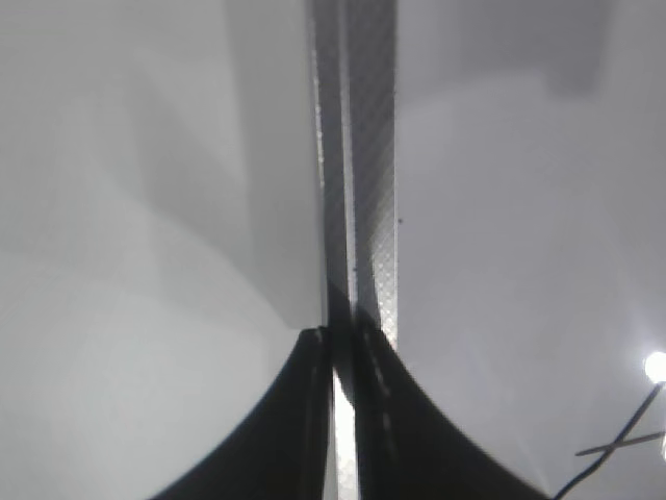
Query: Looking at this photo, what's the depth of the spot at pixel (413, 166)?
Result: ~11.2 centimeters
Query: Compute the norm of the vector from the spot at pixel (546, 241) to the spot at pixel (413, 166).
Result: ~3.7 centimeters
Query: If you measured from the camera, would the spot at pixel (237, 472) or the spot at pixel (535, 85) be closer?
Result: The spot at pixel (237, 472)
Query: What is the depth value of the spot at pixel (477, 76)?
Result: ~10.6 centimeters
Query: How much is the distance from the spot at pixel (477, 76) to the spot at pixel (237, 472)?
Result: ~8.5 centimeters
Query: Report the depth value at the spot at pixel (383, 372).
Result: ~9.4 centimeters
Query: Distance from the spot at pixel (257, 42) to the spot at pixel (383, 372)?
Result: ~7.3 centimeters
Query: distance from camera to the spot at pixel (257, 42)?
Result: ~11.1 centimeters
